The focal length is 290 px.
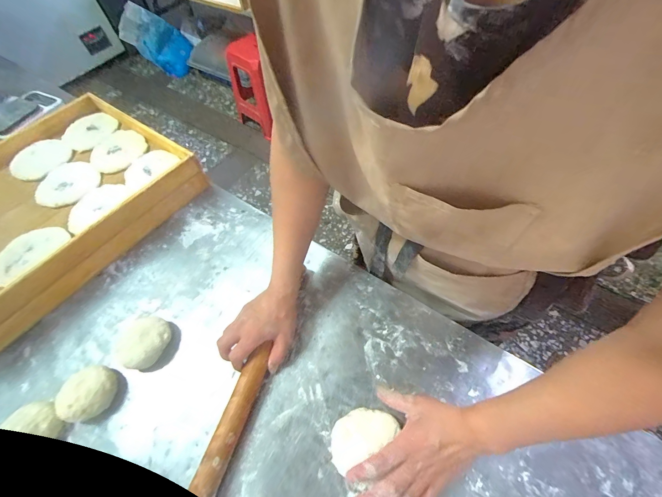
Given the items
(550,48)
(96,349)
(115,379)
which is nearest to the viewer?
(550,48)

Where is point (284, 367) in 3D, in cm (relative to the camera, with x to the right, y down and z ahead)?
(-6.9, 17.8, 44.1)

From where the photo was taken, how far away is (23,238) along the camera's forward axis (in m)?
0.508

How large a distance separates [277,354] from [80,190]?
53.0 cm

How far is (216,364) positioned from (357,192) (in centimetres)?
34.3

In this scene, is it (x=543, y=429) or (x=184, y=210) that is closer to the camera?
(x=543, y=429)

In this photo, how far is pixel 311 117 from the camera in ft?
0.889

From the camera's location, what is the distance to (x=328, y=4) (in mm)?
196

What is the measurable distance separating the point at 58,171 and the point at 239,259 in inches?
16.57

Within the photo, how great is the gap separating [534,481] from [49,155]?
998mm

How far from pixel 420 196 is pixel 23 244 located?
658 mm

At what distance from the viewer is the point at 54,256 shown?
45.3cm

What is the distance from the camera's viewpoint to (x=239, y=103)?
1789 mm

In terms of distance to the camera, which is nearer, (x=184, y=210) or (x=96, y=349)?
(x=96, y=349)

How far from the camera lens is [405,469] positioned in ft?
1.074

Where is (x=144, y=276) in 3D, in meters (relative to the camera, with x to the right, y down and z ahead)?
(-0.335, 0.050, 0.526)

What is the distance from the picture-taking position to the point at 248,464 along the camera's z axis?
1.253 feet

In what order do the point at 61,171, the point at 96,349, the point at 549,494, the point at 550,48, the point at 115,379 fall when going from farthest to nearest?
the point at 61,171 > the point at 96,349 > the point at 115,379 > the point at 549,494 > the point at 550,48

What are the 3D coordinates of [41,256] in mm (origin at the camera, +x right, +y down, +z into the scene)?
(-496, 14, 501)

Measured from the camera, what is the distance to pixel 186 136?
1.887m

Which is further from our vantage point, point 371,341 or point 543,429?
point 371,341

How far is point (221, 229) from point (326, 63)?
0.420 meters

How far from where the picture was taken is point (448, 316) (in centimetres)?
50.5
